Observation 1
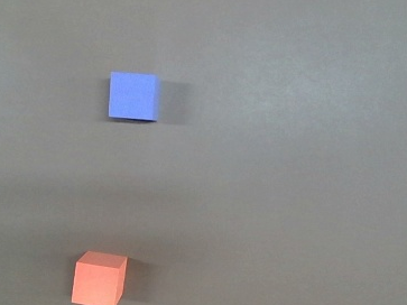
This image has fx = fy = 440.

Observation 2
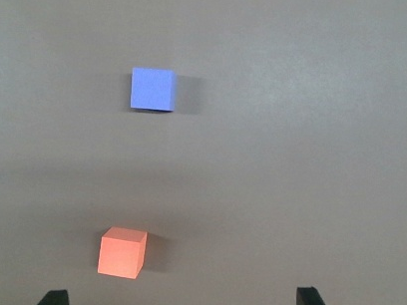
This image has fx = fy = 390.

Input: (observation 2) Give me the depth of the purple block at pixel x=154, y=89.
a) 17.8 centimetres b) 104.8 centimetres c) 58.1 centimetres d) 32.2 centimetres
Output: c
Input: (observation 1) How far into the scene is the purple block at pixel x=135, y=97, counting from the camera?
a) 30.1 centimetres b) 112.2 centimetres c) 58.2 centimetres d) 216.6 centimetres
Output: c
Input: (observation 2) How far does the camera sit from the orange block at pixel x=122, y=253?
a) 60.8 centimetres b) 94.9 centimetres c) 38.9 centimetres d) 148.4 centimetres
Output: a
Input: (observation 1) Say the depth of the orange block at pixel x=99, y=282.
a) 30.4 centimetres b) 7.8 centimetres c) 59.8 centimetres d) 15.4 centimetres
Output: c
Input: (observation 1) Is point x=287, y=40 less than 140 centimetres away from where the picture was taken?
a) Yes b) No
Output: a
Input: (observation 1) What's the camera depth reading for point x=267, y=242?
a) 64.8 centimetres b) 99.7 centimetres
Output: a
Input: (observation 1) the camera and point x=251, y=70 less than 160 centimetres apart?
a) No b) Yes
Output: b
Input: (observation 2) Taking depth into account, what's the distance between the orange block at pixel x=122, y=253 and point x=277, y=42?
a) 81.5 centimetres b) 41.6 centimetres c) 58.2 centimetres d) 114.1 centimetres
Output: b
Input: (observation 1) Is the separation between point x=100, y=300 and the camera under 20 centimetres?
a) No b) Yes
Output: a
